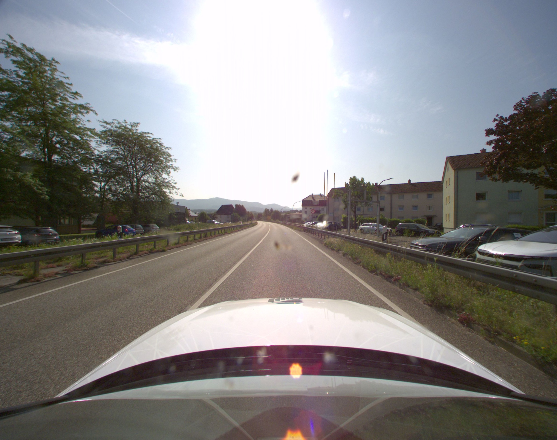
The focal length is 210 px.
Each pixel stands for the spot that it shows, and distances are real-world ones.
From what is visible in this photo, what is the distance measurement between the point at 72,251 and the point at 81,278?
1.09 meters

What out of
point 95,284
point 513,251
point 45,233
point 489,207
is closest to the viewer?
point 513,251

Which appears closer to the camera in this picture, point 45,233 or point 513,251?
point 513,251

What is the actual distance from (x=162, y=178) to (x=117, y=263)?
31414 mm

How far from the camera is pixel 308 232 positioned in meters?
25.3

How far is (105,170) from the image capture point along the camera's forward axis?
28420 millimetres

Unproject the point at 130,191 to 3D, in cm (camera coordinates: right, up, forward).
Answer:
(-2431, 430, 3346)

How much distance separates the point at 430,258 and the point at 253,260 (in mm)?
5465

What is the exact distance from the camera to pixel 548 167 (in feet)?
40.8

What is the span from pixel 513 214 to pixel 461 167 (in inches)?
304

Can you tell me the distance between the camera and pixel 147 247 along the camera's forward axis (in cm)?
1196

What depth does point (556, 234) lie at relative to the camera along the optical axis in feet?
15.3

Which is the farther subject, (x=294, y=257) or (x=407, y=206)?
(x=407, y=206)

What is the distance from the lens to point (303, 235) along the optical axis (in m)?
20.1

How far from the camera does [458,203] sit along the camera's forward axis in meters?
27.2

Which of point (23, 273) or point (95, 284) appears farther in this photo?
point (23, 273)

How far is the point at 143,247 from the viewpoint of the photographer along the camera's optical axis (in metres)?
11.1

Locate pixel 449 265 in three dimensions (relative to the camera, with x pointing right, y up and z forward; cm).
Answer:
(322, -89, 402)

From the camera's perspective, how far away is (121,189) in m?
35.0

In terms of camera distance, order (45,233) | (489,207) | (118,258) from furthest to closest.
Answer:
(489,207) > (45,233) > (118,258)

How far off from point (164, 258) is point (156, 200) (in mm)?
27842

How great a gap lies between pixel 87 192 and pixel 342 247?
27.7 meters

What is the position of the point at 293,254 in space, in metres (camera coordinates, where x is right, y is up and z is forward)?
(0.49, -1.55, 9.28)
